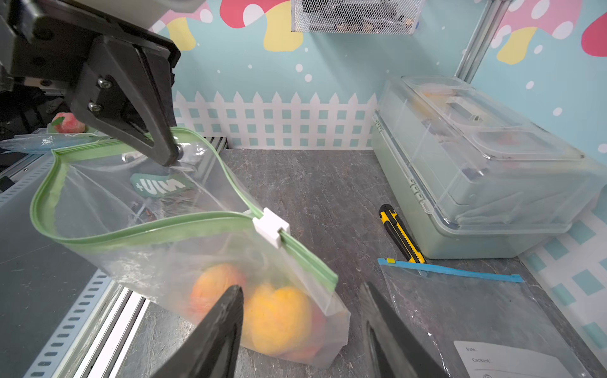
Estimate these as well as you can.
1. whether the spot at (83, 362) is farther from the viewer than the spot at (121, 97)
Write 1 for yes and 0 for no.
1
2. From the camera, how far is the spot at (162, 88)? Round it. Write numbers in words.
sixteen centimetres
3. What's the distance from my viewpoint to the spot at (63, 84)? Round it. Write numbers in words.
fifteen centimetres
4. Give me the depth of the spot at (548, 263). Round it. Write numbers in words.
forty-two centimetres
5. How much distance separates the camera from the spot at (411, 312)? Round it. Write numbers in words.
thirty-six centimetres
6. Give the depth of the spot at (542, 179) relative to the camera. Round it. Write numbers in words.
thirty centimetres
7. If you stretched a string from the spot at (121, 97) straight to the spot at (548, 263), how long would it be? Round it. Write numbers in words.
seventy-one centimetres
